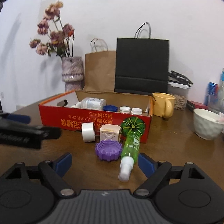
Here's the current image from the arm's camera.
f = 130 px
distance from camera to the green bottle @ <132, 143> (cm):
24.6
the purple cap @ <108, 150> distance from the desk @ <182, 155> (cm):
17.3
depth to the purple cap @ <108, 150> (cm):
24.2
sensor-to-desk @ <182, 155> distance (cm):
25.2
distance from camera to the beige cube @ <110, 134> (cm):
27.6
distance camera to the red box @ <57, 118> (cm):
34.6
